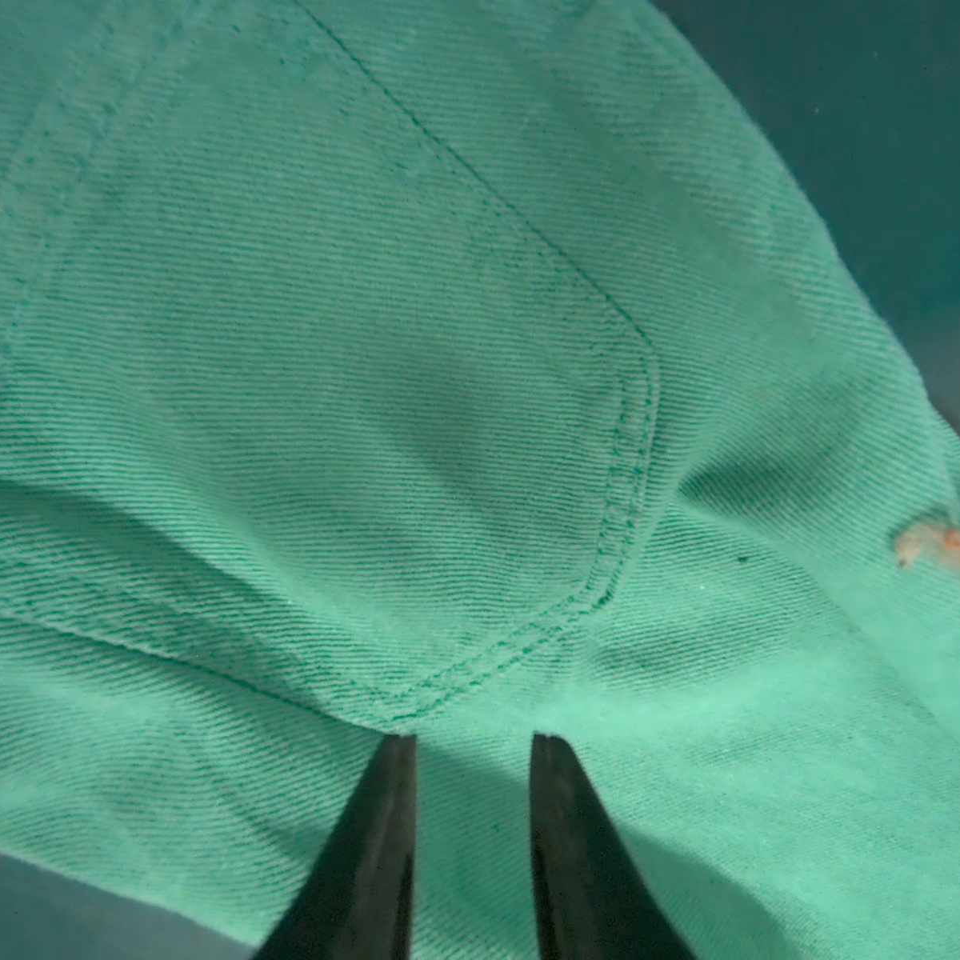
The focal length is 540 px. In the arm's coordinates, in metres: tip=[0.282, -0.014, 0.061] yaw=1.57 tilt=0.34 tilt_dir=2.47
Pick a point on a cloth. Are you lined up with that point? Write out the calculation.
Cloth: pixel (317, 371)
Going straight down, the gripper lands at: (447, 658)
Error right in the picture: about -0.027 m
Error up in the picture: about 0.065 m
Picture right, in the arm's axes = (cos(yaw), sin(yaw)) = (cos(1.57), sin(1.57)) = (0.001, 1.000)
Picture up, in the arm's axes = (-sin(yaw), cos(yaw)) = (-1.000, 0.001)
Move = error right * picture right + error up * picture up = -0.027 * (0.001, 1.000) + 0.065 * (-1.000, 0.001) = (-0.065, -0.027) m
Target = tip + move = (0.282, -0.014) + (-0.065, -0.027) = (0.217, -0.041) m
Length of the move = sqrt((-0.065)^2 + (-0.027)^2) = 0.070 m
Lined up (within 0.02 m)? 0.070 >= 0.02, so no
